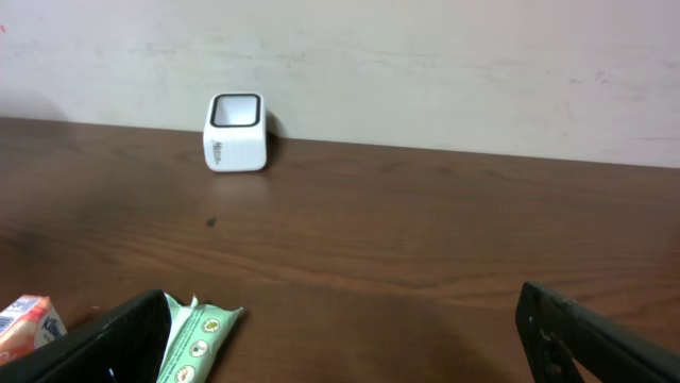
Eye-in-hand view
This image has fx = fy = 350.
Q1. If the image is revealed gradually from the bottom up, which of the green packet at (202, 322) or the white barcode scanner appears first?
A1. the green packet

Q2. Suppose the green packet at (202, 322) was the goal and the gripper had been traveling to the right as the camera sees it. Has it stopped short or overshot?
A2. overshot

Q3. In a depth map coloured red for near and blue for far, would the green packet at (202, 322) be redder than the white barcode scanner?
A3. yes

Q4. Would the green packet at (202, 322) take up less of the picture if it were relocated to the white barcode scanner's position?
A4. yes

